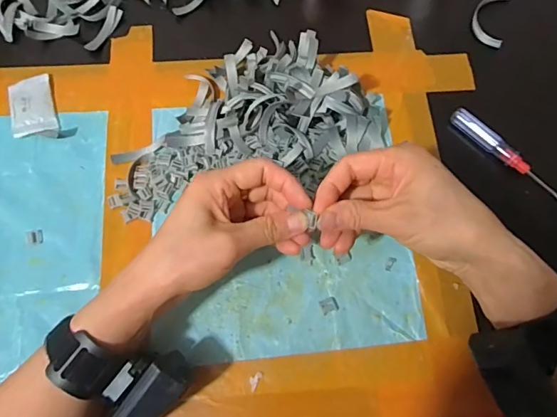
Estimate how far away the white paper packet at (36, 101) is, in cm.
42.6
